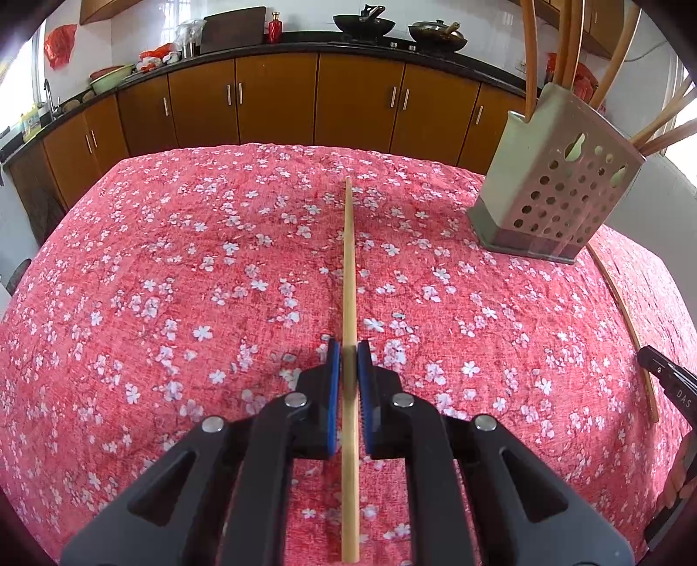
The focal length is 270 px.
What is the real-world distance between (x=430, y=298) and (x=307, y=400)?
11.2 centimetres

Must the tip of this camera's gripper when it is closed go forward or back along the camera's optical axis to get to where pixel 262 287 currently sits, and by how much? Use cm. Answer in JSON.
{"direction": "forward", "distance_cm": 2.5}

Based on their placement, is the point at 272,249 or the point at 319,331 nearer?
the point at 319,331

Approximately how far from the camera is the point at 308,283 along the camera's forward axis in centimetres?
16.1

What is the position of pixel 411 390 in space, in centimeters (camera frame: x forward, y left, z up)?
(12.5, -3.2, -5.4)

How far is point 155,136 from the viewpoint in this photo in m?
1.05

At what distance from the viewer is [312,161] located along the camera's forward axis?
0.860 feet

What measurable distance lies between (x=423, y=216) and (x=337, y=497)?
0.21 meters

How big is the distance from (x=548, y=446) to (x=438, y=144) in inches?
56.25

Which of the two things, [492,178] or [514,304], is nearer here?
[514,304]

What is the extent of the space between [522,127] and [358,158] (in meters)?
0.18

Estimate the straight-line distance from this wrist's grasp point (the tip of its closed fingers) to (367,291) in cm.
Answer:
4.6

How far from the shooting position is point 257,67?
2.861ft

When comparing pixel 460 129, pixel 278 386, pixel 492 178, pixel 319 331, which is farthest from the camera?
pixel 460 129

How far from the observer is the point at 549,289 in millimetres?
183

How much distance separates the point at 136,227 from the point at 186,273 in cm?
9.5

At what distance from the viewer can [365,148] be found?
4.095ft

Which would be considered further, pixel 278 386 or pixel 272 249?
pixel 272 249

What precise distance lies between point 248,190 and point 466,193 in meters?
0.22

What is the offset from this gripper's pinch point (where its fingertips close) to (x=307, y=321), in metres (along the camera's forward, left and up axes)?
(0.014, 0.022, 0.014)

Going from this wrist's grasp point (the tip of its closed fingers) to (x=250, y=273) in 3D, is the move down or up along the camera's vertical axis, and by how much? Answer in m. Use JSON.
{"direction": "up", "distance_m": 0.042}

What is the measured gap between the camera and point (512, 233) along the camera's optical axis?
0.19 meters

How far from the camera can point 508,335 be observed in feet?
0.49

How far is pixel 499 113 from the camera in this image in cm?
101.8

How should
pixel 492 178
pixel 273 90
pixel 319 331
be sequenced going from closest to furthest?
1. pixel 319 331
2. pixel 492 178
3. pixel 273 90

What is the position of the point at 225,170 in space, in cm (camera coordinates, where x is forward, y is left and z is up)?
(24.3, 12.8, 12.0)

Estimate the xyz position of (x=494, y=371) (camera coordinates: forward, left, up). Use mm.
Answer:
(134, -85, -51)
